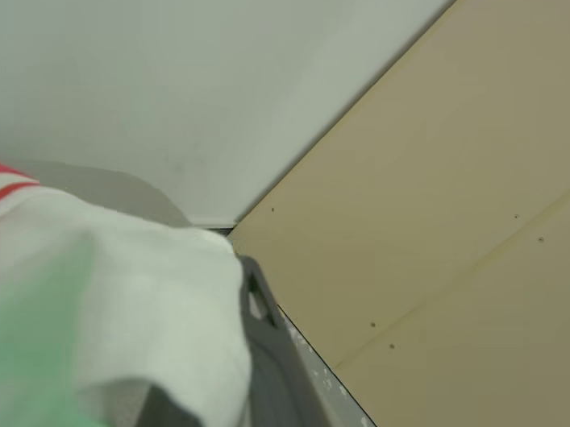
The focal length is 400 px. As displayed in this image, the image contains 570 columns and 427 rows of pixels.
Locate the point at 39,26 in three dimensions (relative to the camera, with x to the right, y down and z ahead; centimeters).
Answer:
(-29.3, -22.6, 43.3)

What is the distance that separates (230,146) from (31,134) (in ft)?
1.570

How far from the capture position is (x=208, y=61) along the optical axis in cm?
68.7

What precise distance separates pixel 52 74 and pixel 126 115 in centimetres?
15.8

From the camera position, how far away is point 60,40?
1.528 ft

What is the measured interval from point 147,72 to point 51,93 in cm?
15.8

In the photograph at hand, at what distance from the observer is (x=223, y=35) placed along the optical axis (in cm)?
67.1

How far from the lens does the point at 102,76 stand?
1.802ft

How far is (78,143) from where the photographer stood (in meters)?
0.608

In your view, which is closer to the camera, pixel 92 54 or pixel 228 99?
pixel 92 54

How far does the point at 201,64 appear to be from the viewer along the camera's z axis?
681 mm

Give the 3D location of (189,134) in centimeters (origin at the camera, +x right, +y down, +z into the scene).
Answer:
(-19.5, -16.1, 79.4)

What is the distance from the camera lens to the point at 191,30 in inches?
24.01

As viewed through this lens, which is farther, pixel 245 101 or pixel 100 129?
pixel 245 101

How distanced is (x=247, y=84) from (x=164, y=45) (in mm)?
253

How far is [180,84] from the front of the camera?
679mm
